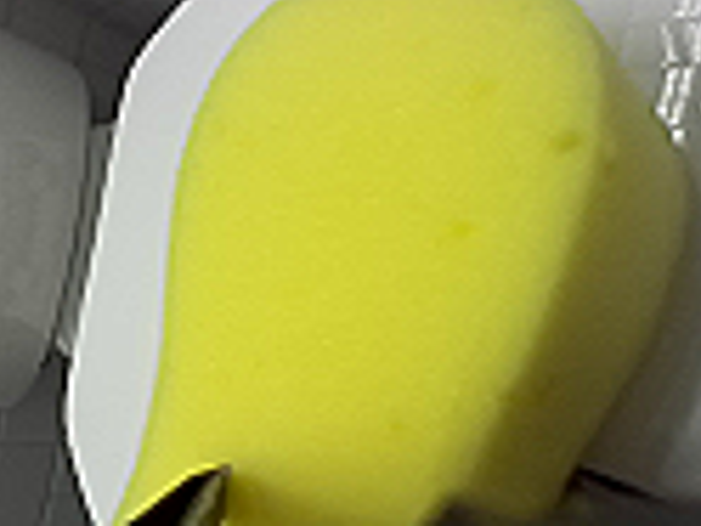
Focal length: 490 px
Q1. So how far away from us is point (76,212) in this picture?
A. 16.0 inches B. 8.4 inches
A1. A.

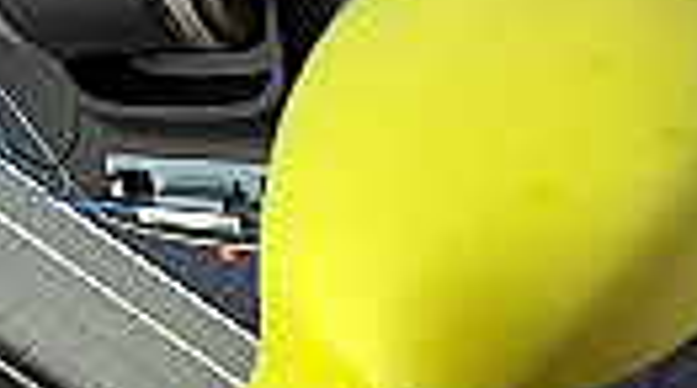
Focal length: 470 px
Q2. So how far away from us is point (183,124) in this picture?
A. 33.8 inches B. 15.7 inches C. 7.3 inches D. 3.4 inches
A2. B.

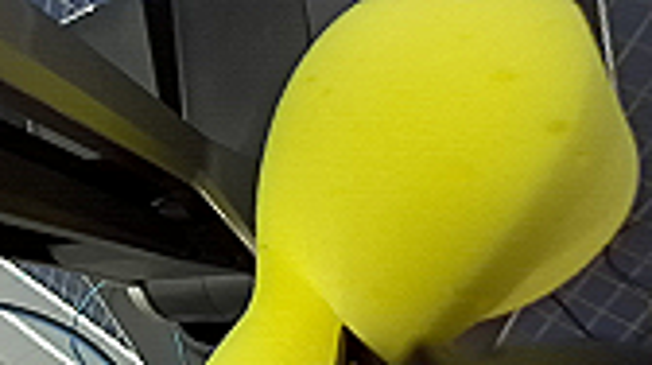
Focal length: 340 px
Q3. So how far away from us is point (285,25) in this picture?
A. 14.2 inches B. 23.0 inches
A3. A.

